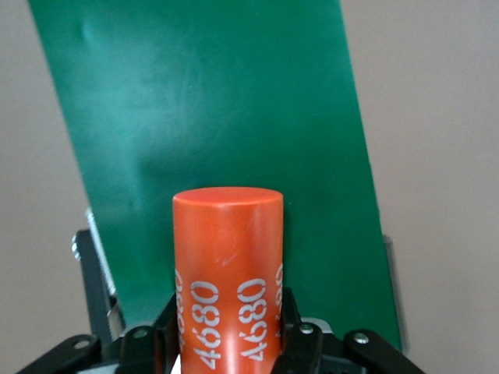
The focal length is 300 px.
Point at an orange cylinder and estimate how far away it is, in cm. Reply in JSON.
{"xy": [228, 257], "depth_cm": 10.7}
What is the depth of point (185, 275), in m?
0.11
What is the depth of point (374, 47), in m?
0.23
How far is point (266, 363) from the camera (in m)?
0.12
